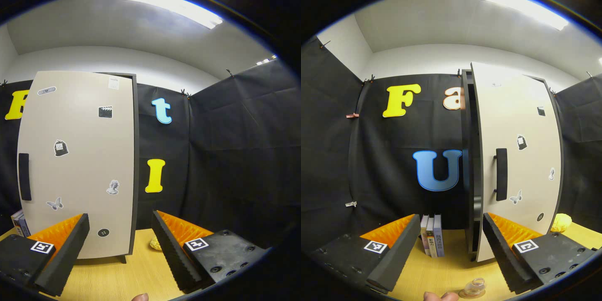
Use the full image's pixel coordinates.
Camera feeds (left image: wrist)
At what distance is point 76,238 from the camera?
0.080 m

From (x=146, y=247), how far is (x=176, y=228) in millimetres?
636

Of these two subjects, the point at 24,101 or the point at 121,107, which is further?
the point at 24,101

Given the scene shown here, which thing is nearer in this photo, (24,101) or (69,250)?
(69,250)

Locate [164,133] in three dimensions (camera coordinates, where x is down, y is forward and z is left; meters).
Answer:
(-0.147, 1.005, -0.106)

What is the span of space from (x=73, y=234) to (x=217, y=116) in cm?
100.1

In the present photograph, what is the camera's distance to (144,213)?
911mm

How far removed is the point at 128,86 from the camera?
1.257 feet

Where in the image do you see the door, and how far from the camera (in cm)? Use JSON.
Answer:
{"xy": [77, 167], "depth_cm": 28.5}

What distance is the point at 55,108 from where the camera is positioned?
0.260m

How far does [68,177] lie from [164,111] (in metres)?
0.909

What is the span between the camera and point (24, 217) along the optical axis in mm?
272

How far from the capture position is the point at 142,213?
2.964 ft

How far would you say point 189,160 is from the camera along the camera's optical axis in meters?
1.082

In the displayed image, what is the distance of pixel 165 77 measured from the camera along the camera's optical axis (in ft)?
4.056

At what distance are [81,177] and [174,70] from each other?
1609 mm

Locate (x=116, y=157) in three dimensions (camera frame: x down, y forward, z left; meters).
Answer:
(0.021, 0.341, 0.088)

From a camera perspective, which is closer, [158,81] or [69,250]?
[69,250]
